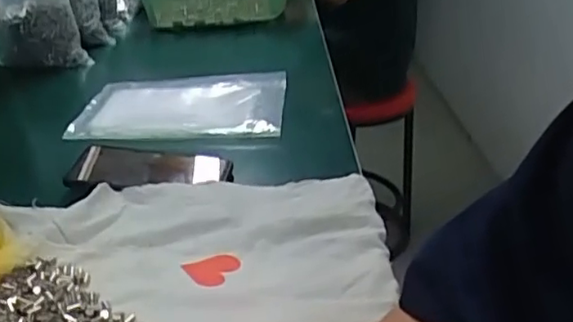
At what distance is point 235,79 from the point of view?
84.7 centimetres

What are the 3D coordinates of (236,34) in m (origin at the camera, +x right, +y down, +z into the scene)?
(-0.092, -0.227, 1.143)

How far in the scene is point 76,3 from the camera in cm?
106.1

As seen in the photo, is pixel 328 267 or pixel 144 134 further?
pixel 144 134

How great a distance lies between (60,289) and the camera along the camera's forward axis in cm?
45.6

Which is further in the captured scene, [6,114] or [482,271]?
[6,114]

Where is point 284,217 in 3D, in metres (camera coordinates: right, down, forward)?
(-0.002, 0.050, 0.554)

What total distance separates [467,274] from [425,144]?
4.625 ft

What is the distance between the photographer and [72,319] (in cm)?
42.4

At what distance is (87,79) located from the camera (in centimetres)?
106.8

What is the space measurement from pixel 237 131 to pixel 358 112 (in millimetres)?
849

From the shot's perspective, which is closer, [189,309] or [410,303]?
[410,303]

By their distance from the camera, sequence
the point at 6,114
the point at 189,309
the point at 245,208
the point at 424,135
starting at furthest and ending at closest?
the point at 424,135
the point at 6,114
the point at 245,208
the point at 189,309

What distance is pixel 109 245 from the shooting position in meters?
0.52

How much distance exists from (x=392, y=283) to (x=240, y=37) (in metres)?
0.74

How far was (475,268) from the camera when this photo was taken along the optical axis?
0.997 feet

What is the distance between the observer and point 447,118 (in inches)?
66.96

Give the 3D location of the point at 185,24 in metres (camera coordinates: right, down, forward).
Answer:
(-0.184, -0.248, 1.143)

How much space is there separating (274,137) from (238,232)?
0.20m

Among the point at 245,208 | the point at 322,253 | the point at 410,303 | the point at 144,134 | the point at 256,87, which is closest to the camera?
the point at 410,303

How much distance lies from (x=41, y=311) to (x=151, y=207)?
0.18 m

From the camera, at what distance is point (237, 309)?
458mm

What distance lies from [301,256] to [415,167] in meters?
1.24
